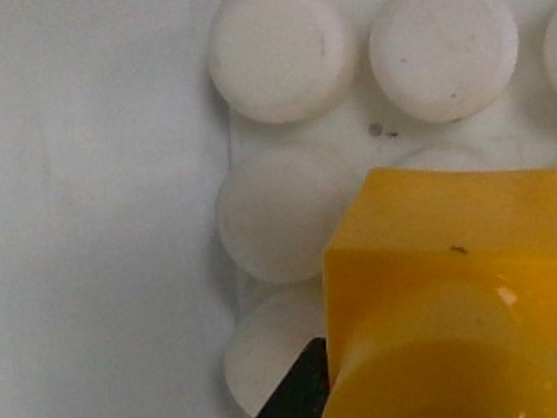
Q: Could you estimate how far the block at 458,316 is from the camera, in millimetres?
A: Approximately 73 millimetres.
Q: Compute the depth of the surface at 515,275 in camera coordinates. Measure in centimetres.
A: The camera is 7.9 centimetres from the surface at 515,275.
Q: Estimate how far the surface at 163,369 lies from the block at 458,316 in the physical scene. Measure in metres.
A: 0.124 metres or so.
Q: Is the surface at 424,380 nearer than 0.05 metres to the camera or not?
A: No.
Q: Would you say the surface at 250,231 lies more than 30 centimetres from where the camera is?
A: No.
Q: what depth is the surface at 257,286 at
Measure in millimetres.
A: Close to 163 millimetres.
